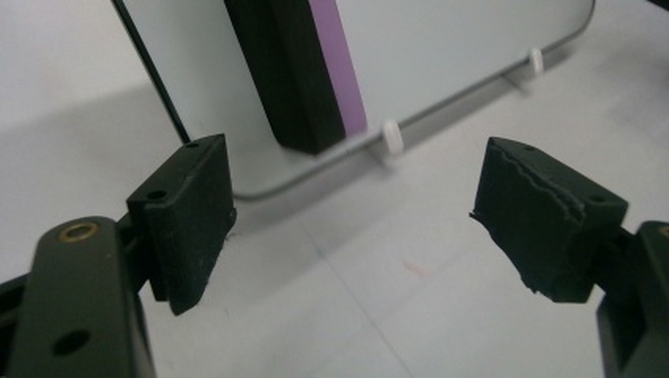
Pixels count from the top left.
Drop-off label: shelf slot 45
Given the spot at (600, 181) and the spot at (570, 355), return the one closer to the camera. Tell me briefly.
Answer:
The spot at (570, 355), it seems.
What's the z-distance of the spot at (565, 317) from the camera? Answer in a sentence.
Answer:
Its depth is about 20.3 cm.
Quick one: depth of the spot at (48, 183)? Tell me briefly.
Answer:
Around 20.5 cm.
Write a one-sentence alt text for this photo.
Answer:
An open two-fingered gripper hovers over a pale surface, facing a black and purple block on a whitish panel with rounded corners.
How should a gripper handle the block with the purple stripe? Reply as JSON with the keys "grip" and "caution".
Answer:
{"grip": "close both fingers on opposite long sides of the block", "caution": "avoid bumping the panel beneath it"}
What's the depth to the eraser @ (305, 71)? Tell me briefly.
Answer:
Maybe 13.6 cm.
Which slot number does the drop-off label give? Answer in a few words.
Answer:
Slot 45
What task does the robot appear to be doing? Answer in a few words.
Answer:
Possibly picking up or wiping with an eraser
